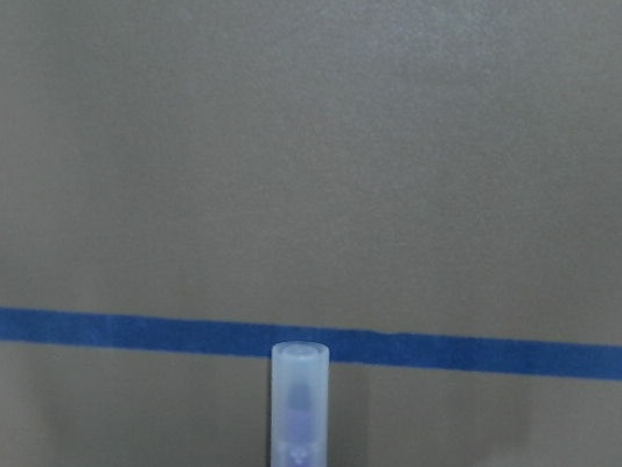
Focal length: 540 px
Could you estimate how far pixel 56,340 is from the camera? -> about 0.155 m
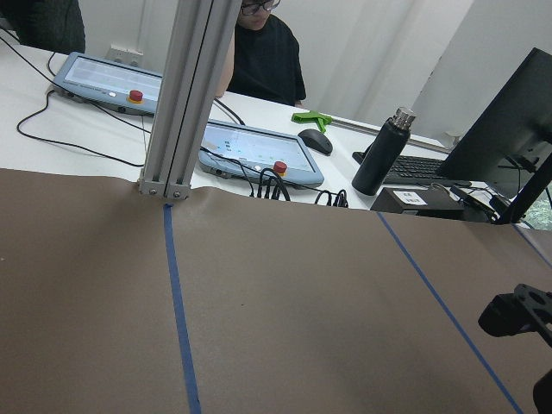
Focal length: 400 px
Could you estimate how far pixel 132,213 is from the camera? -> about 0.518 m
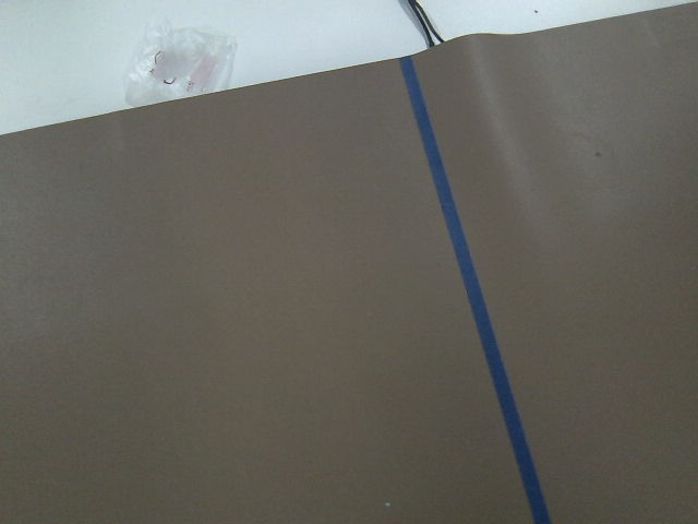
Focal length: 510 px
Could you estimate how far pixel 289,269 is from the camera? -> about 0.363 m
